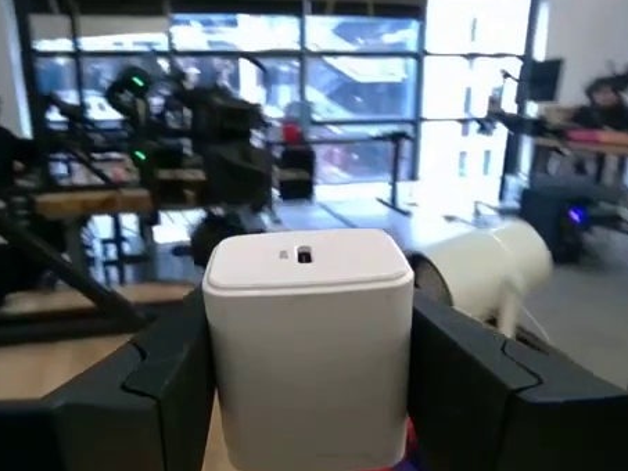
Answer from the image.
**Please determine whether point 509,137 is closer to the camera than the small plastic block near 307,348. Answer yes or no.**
no

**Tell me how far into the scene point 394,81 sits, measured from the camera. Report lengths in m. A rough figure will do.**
4.39 meters

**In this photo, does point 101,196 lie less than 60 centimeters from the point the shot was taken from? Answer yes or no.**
no

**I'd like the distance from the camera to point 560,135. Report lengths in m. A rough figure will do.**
3.41 meters

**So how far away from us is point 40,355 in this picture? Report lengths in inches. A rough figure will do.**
22 inches

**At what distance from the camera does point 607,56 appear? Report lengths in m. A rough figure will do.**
3.68 meters

